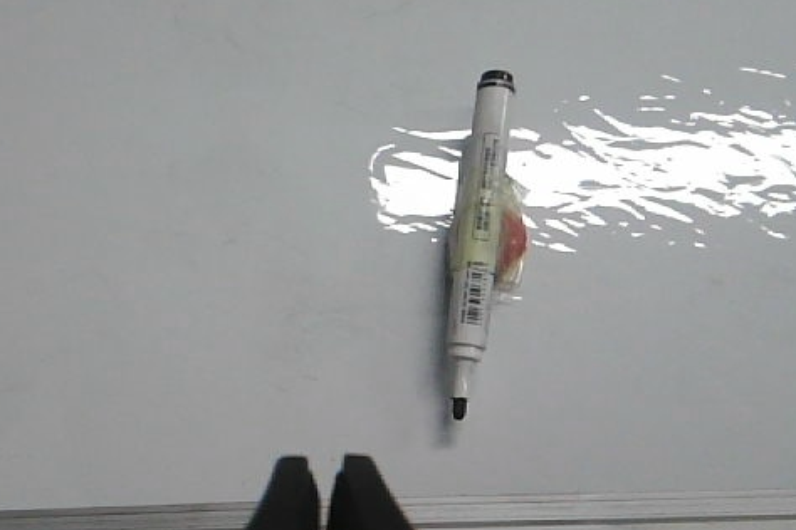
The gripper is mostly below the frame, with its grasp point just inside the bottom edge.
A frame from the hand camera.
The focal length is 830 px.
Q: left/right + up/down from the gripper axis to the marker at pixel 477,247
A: Right 6.0 cm / down 2.4 cm.
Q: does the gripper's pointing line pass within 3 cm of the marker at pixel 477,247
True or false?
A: False
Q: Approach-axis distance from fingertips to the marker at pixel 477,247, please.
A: Roughly 19.1 cm.
